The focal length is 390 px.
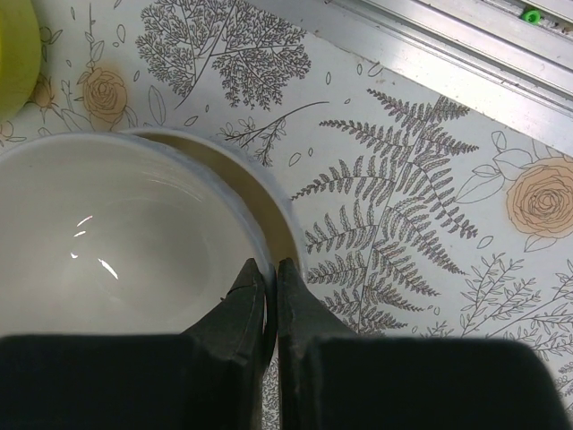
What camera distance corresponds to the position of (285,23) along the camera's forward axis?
0.623ft

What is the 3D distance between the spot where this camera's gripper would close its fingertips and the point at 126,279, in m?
0.072

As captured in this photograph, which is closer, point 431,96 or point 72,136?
point 72,136

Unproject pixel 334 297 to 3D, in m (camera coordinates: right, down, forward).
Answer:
(0.027, 0.048, 0.224)

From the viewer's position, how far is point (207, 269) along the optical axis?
0.569 ft

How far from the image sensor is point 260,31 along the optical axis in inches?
7.54

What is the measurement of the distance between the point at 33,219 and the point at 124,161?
1.80 inches

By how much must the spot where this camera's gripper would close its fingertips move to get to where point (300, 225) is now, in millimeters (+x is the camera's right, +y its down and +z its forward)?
(13, -14, 66)

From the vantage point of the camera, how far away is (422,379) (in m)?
0.032

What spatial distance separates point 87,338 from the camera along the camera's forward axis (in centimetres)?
3.4

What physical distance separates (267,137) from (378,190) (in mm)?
65

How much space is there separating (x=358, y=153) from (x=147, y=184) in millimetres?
106

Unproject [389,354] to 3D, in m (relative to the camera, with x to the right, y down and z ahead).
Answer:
(0.009, 0.012, 0.033)

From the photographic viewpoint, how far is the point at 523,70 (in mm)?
190

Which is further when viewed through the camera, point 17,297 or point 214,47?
point 214,47

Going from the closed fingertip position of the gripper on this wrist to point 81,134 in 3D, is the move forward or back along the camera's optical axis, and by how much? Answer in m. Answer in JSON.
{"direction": "back", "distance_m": 0.028}

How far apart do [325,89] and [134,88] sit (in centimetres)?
10.2

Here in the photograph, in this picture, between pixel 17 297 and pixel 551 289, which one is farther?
pixel 551 289

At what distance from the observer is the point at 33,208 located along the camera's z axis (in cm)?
14.6

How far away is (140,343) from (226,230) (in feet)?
0.424

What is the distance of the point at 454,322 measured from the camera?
22.0cm

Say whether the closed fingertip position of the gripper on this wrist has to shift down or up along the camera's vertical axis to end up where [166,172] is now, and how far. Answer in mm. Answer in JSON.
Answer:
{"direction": "up", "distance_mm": 36}

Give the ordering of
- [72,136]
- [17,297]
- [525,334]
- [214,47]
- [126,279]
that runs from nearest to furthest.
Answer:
1. [72,136]
2. [17,297]
3. [126,279]
4. [214,47]
5. [525,334]

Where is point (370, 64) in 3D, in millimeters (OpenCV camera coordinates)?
(41, -74, 190)

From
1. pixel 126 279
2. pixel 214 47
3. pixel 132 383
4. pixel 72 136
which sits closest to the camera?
pixel 132 383

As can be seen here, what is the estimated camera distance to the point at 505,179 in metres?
0.197

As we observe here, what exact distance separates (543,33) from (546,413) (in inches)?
8.35
